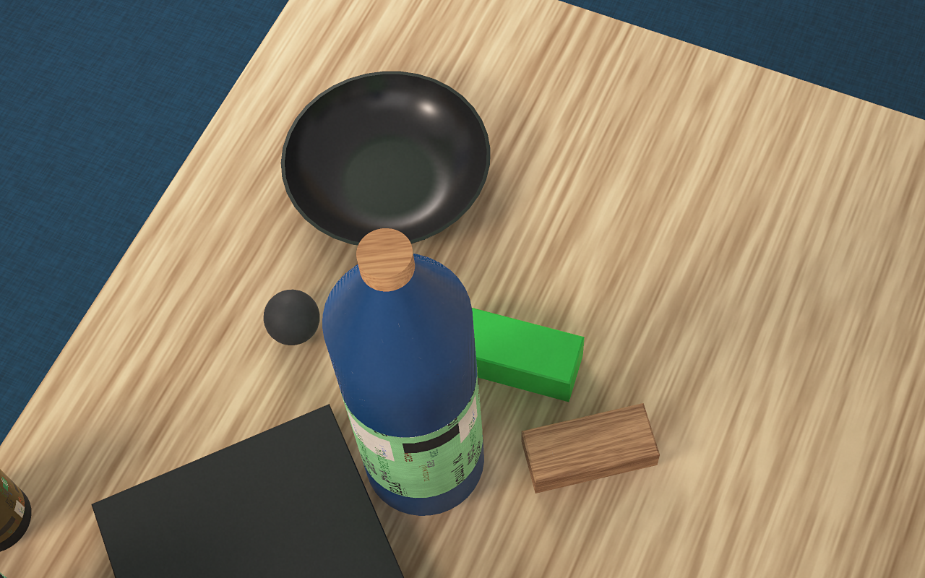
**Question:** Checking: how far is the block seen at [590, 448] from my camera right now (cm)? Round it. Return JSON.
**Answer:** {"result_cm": 95}

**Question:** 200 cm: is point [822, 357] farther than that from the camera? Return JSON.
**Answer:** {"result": false}

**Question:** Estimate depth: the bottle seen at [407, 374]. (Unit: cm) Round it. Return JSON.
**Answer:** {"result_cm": 75}

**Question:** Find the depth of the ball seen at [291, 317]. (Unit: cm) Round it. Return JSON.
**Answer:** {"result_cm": 100}

